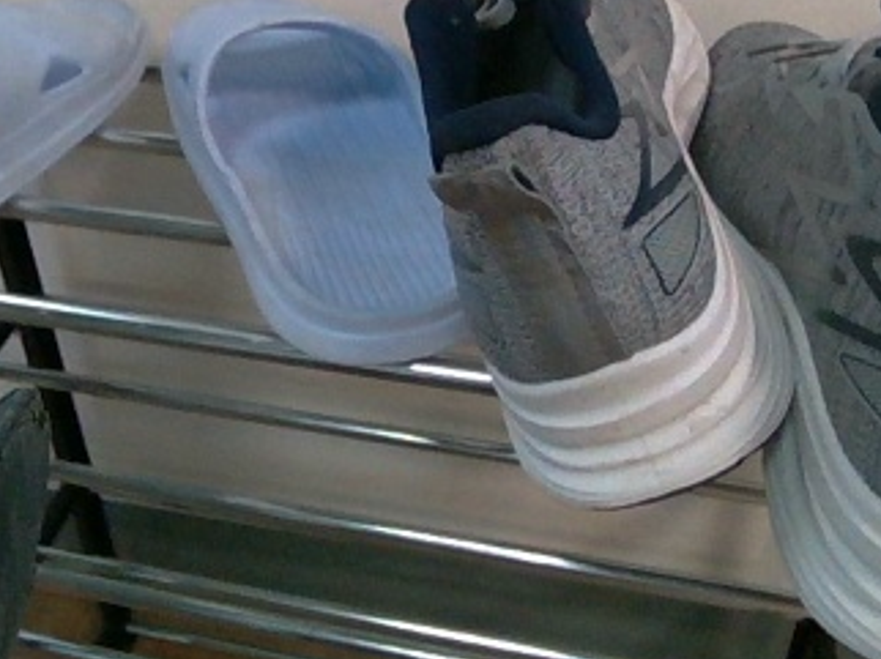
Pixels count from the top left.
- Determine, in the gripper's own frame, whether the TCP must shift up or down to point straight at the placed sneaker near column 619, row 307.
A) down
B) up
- A
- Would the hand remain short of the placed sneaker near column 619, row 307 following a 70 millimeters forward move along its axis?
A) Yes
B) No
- A
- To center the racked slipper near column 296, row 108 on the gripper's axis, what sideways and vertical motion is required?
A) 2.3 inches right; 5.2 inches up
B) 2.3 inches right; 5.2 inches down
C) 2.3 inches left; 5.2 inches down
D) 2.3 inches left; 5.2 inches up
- C
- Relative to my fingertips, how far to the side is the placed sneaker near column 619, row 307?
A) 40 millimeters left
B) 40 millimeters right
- B
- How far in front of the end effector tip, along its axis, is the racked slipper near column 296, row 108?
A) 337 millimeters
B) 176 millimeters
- A
